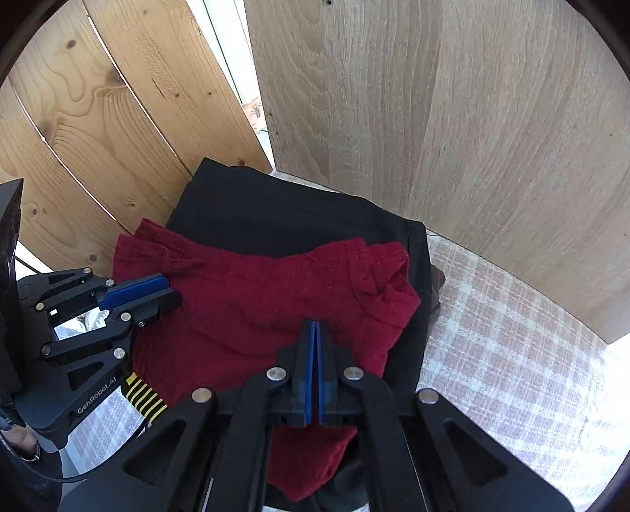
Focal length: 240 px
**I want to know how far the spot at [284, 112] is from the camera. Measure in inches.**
8.6in

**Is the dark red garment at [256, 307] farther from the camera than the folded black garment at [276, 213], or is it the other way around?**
the folded black garment

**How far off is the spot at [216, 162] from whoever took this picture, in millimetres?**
202mm

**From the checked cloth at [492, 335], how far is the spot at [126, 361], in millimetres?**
273mm

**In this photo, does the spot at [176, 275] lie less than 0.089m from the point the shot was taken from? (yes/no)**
no

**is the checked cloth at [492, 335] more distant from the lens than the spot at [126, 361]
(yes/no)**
yes

